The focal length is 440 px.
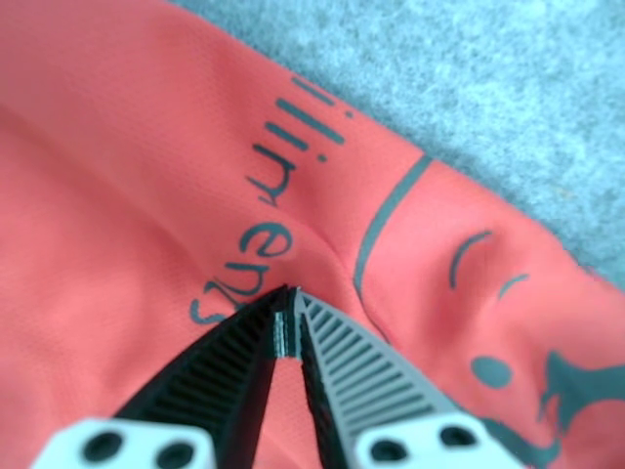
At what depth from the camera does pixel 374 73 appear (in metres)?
0.114

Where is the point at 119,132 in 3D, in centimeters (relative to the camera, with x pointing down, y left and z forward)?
(-2.5, 4.7, 11.3)

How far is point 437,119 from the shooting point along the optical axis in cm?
11.8

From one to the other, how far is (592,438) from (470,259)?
0.257ft

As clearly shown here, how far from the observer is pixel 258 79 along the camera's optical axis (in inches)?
4.41

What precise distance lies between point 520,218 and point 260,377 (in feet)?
0.264

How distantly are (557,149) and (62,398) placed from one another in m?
0.167

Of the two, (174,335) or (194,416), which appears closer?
(194,416)

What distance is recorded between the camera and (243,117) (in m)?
0.116

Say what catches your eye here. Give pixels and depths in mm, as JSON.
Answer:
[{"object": "red shirt", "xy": [147, 148], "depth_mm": 114}]

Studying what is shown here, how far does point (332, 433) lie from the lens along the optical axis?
0.268 ft

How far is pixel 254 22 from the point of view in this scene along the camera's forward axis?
111 mm

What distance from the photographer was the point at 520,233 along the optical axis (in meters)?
0.122

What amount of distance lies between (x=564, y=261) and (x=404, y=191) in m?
0.050

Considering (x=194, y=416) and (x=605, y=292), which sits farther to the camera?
(x=605, y=292)

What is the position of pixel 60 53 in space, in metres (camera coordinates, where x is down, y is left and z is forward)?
(-0.043, 0.059, 0.107)

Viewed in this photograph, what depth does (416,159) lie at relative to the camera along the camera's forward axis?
116mm

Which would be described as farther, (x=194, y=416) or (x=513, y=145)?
(x=513, y=145)
